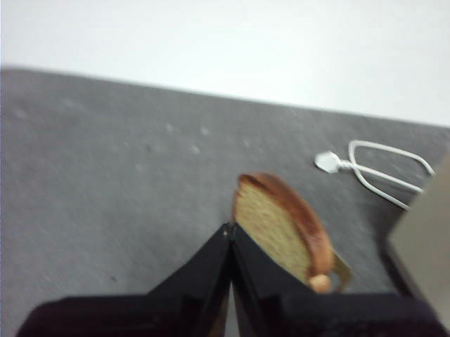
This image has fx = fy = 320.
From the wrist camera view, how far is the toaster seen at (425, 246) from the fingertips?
About 0.293 metres.

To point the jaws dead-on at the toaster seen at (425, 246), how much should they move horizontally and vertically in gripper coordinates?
Go 0.204 metres right and 0.122 metres down.

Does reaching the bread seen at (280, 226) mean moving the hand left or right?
Right, as far as I can tell.

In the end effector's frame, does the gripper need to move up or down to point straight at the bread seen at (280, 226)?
Shift down.

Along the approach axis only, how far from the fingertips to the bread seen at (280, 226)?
Around 0.090 metres to go.

